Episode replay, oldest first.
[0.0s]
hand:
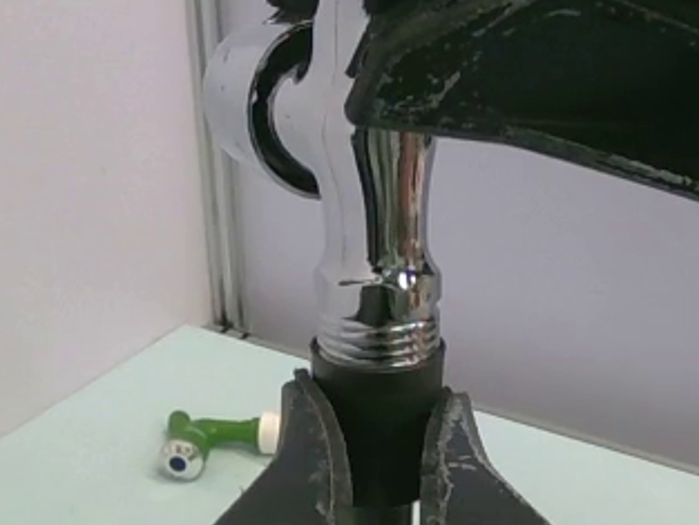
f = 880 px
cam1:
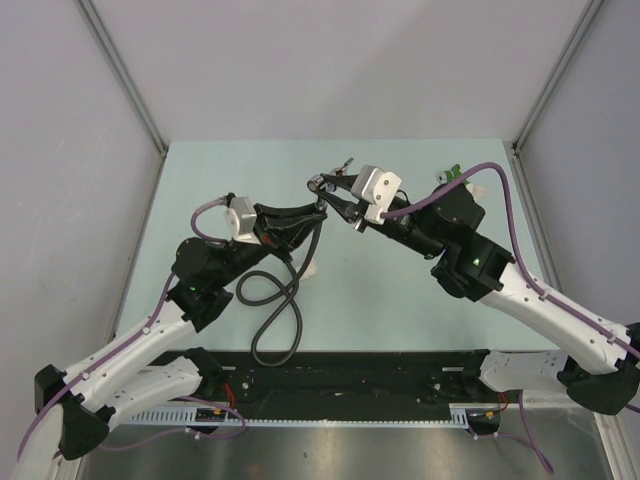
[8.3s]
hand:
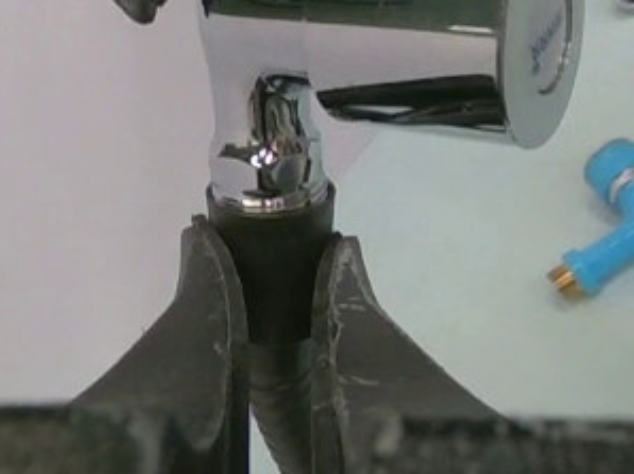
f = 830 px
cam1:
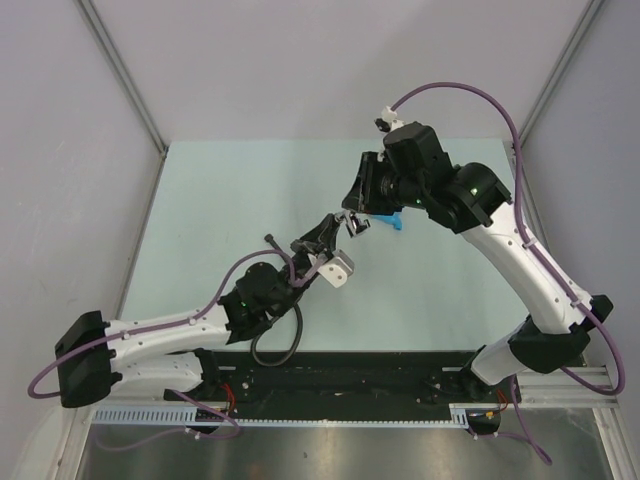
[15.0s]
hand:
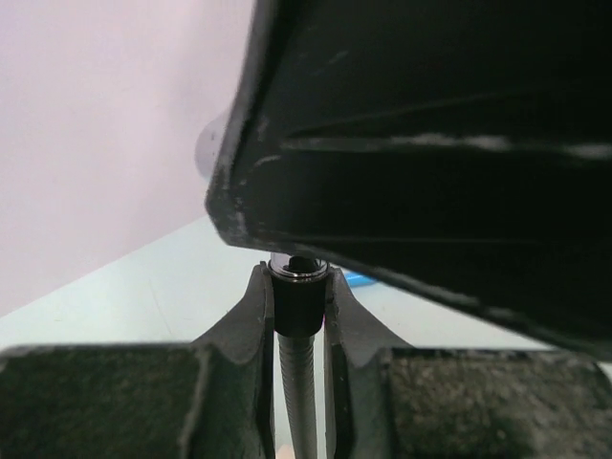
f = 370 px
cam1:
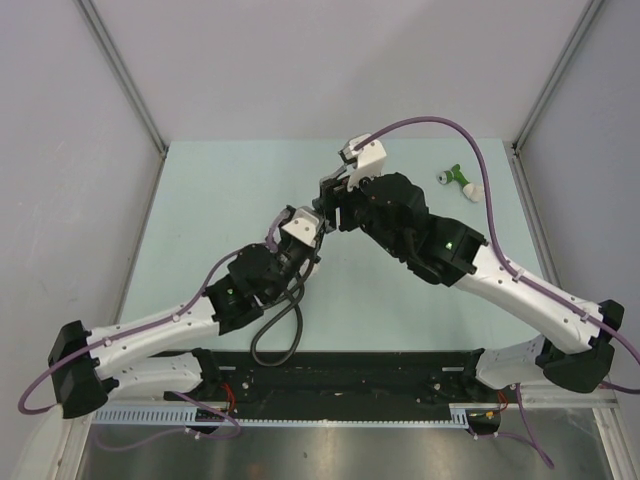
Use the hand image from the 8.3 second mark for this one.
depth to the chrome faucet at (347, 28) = 0.108 metres.
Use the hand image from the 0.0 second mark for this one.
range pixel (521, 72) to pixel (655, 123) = 0.031 metres.
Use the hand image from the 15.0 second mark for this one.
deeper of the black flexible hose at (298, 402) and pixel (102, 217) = Pixel (102, 217).
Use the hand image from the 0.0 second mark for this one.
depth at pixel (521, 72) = 0.120 metres.
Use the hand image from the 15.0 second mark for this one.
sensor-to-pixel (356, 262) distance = 0.068 metres.
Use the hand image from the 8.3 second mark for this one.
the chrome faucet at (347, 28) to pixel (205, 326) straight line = 0.043 metres.
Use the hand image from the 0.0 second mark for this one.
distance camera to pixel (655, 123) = 0.138 metres.
